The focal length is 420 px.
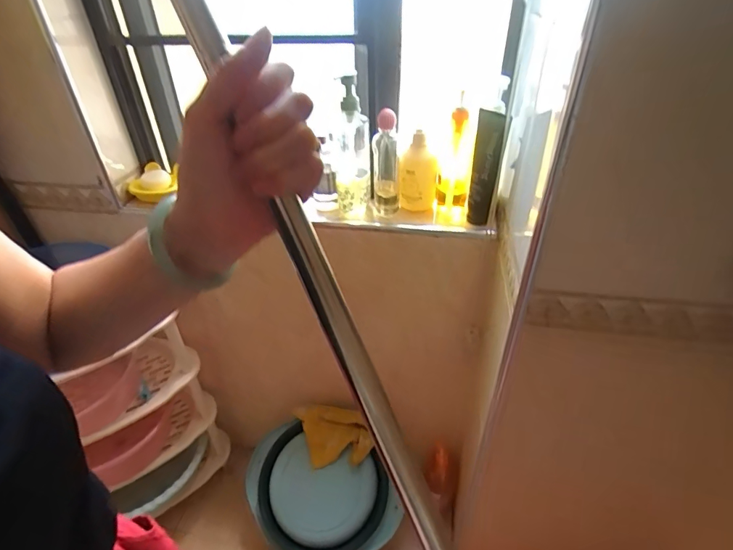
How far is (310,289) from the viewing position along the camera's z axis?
0.27 m

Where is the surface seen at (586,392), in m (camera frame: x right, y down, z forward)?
(0.351, 0.189, 0.669)

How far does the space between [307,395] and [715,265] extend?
95.0 cm

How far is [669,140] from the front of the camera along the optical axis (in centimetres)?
39.6

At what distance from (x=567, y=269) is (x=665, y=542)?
0.50 metres

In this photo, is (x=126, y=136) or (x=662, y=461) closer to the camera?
(x=662, y=461)

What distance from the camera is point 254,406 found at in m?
1.20

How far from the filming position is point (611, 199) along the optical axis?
45.7 cm

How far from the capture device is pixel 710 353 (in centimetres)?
58.3

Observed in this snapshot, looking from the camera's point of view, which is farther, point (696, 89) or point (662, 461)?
point (662, 461)

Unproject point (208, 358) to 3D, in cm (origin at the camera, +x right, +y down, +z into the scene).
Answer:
(-45.0, 23.7, 119.4)

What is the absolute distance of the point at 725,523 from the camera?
2.078 ft

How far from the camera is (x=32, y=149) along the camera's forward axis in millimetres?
859

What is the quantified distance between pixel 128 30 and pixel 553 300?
0.96 meters

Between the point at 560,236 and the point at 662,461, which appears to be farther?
the point at 662,461

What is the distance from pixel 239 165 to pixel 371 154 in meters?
0.61

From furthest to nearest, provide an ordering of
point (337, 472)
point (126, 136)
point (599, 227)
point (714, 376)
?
point (337, 472) → point (126, 136) → point (714, 376) → point (599, 227)

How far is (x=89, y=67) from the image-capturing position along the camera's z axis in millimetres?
846

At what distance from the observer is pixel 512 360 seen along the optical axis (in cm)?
68.3

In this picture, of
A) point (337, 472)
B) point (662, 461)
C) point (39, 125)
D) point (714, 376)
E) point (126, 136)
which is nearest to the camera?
point (714, 376)

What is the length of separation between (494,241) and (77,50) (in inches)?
35.33

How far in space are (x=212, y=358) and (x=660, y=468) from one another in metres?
1.05

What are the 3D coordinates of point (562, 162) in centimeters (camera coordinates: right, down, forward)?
(22.9, -13.1, 49.0)
